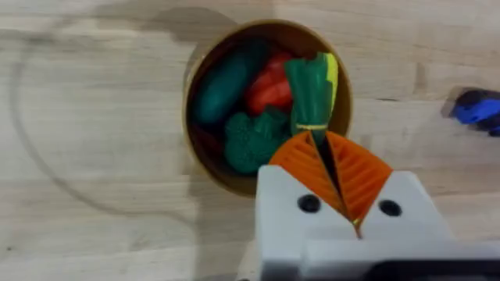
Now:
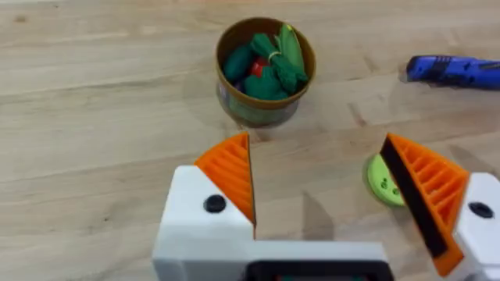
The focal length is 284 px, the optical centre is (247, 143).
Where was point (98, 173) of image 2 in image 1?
out of view
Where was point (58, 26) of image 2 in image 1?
out of view
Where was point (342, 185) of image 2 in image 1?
out of view
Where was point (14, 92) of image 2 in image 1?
out of view
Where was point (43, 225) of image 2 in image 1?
out of view
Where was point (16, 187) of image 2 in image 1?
out of view
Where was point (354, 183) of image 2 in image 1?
out of view
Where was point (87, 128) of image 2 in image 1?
out of view
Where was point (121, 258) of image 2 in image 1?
out of view
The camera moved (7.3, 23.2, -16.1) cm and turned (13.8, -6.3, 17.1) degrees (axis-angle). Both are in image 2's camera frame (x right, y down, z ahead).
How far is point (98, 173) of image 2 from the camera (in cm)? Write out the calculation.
Match in image 1: out of view, so can't triangulate
Depth by eye ≈ 33.2 cm
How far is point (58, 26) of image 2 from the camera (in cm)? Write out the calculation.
Match in image 1: out of view, so can't triangulate
Depth by eye ≈ 39.3 cm
